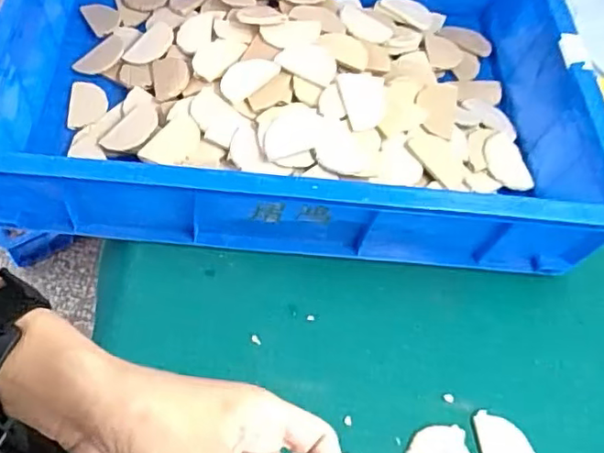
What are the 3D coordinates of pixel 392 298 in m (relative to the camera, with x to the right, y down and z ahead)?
(0.084, 0.068, 0.584)

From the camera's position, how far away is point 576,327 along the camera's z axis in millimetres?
601

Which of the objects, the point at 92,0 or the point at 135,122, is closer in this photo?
the point at 135,122

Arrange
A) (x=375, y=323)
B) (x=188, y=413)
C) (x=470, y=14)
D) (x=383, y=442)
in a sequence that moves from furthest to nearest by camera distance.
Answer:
(x=470, y=14)
(x=375, y=323)
(x=383, y=442)
(x=188, y=413)

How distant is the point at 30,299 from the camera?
273 mm

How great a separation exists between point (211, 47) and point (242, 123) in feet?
0.43

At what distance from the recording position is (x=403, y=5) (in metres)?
0.78

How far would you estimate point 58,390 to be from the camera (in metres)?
0.25

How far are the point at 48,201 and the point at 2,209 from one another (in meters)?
0.05

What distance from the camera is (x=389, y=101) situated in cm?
64.2

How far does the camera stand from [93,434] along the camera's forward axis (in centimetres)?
24.5

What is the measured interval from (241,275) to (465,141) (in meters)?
0.29

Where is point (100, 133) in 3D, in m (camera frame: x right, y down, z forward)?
(-0.221, -0.102, 0.615)

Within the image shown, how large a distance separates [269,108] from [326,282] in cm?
19.3

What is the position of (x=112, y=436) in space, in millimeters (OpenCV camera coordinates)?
(-80, 88, 241)

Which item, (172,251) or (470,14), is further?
(470,14)

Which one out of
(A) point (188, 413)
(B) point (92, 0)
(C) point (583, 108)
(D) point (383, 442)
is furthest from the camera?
(B) point (92, 0)

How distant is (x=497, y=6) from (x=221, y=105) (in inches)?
16.68

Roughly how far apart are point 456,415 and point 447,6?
558mm

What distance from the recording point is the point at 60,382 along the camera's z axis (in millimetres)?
249

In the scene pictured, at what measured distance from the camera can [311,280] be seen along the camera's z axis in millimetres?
579

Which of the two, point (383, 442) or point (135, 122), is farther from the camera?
point (135, 122)

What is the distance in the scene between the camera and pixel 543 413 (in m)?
0.55
